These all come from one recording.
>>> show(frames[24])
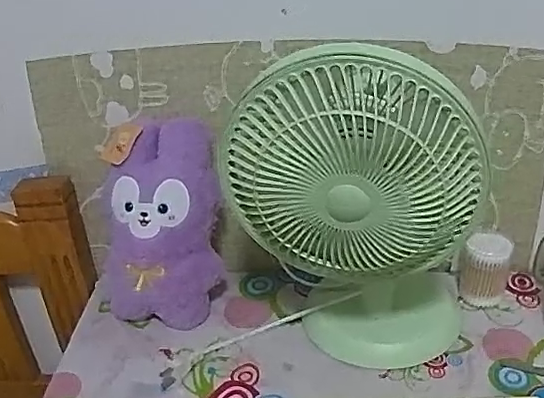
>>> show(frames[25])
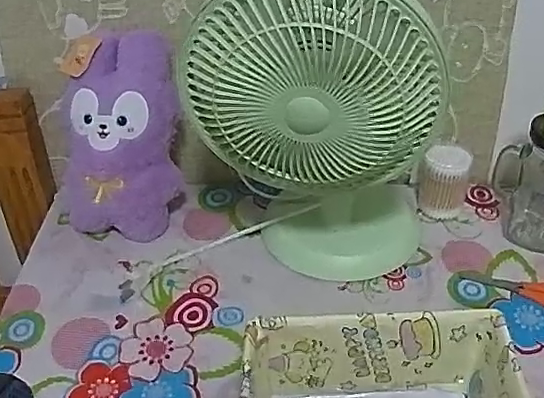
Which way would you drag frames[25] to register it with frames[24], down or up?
Down

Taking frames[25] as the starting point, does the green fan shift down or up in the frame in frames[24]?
Down

